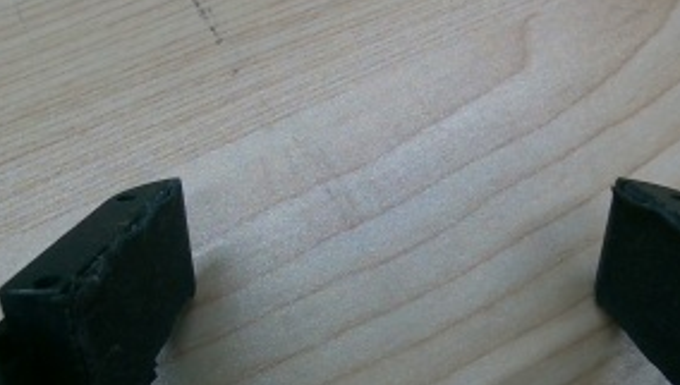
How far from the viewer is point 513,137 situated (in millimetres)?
121

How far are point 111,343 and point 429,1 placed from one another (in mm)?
114

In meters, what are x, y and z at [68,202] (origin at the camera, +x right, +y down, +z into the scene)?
(-0.059, 0.002, 0.115)

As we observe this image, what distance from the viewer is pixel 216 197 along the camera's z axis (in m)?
0.115

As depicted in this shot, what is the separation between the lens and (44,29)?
0.137 meters

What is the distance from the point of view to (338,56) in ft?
0.434

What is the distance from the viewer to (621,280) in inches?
3.44

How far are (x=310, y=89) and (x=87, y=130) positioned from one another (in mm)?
52

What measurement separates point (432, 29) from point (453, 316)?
75 millimetres

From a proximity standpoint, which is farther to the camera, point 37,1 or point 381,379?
point 37,1

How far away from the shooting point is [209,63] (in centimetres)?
13.2

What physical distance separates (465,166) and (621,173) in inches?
1.41

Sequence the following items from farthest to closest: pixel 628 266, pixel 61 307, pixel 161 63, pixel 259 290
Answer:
1. pixel 161 63
2. pixel 259 290
3. pixel 628 266
4. pixel 61 307

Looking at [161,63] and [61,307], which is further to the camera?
[161,63]

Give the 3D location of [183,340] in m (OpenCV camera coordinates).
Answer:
(-0.030, 0.029, 0.101)

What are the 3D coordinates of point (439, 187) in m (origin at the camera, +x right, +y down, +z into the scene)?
(0.022, -0.001, 0.115)

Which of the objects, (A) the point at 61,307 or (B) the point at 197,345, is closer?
(A) the point at 61,307

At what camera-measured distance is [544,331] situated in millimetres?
100

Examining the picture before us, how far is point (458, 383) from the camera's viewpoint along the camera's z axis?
0.315ft

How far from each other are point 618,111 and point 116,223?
0.113 meters

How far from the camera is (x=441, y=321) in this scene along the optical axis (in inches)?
3.99

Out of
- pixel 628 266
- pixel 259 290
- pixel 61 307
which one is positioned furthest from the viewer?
pixel 259 290

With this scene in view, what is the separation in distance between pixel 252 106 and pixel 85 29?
0.050 m
